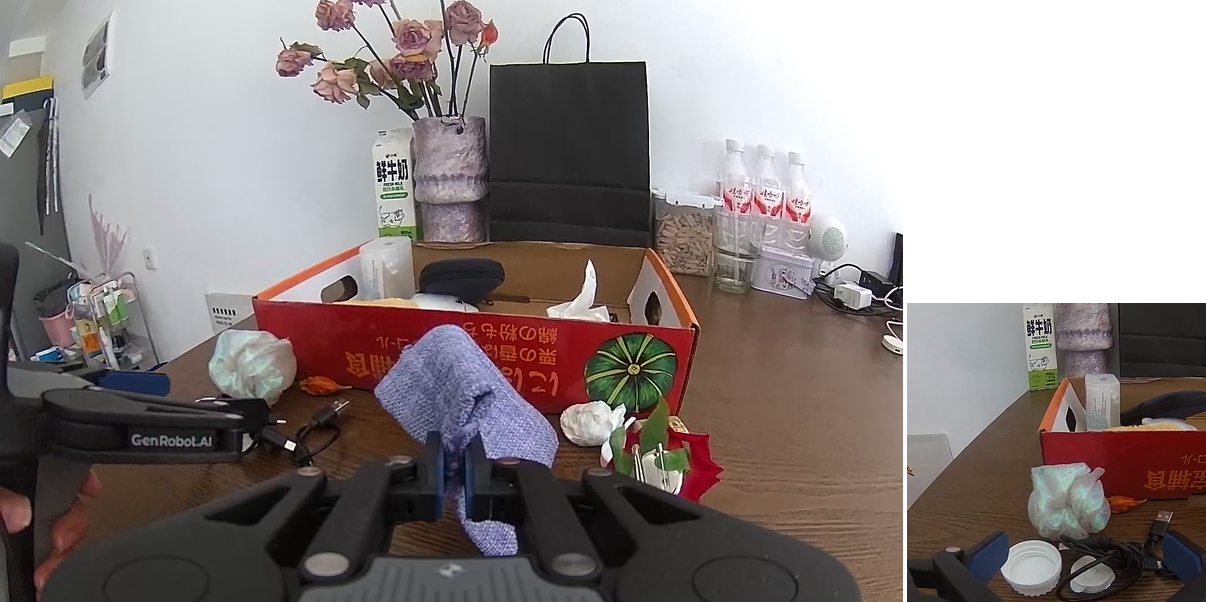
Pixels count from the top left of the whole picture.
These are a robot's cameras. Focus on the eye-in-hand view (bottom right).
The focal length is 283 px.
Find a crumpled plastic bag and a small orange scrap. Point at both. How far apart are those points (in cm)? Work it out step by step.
Crumpled plastic bag: at (1068, 505), depth ≈ 19.2 cm
Small orange scrap: at (1125, 504), depth ≈ 24.4 cm
Offset across the image ≈ 4.6 cm
Depth offset = 24.4 − 19.2 = 5.2 cm
Straight-line distance = √(offset across the image² + depth offset²) = √(4.6² + 5.2²) = 6.9 cm
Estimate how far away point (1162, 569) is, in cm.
18.3
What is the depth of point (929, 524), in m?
0.241
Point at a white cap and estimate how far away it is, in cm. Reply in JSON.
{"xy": [1031, 567], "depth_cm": 17.7}
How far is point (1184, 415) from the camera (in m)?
0.311
